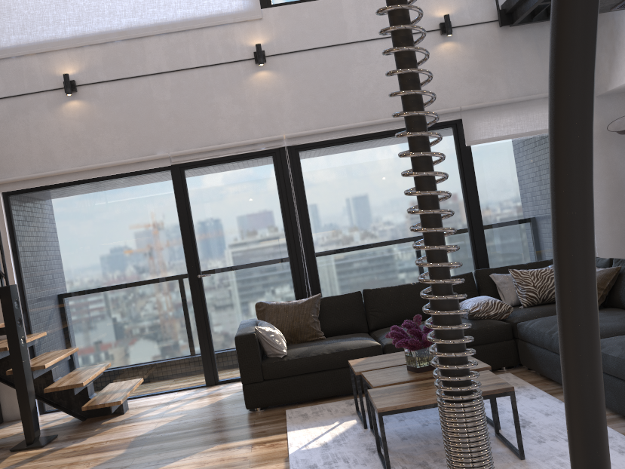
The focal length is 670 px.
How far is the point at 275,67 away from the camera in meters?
6.08

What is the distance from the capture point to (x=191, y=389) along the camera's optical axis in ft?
19.8

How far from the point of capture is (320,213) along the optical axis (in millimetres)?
6168

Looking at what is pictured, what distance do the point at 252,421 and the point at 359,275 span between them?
6.60 feet

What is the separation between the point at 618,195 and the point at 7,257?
5.59 metres

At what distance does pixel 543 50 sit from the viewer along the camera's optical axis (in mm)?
6218

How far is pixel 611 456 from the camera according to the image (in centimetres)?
303

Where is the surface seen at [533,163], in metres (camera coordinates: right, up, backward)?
(2.04, 0.66, -6.29)

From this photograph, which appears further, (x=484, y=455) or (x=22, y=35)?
(x=22, y=35)

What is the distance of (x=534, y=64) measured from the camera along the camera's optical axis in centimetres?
621

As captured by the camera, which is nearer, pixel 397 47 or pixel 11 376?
pixel 397 47

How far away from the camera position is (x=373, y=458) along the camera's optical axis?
3.47 meters

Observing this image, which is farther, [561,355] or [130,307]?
[130,307]

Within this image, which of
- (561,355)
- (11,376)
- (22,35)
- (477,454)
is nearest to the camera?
(561,355)

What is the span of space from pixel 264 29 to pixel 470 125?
2.06 meters

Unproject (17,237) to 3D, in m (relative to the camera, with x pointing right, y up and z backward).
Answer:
(-2.68, -0.02, -5.99)

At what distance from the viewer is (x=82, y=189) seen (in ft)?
19.8

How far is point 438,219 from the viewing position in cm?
35

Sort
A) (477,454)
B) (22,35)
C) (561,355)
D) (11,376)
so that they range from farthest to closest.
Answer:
(22,35) → (11,376) → (477,454) → (561,355)

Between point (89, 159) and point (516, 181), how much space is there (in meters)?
3.91

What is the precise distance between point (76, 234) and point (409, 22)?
6078mm

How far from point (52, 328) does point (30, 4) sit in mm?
2907

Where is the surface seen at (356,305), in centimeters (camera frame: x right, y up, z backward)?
(37, -59, -560)
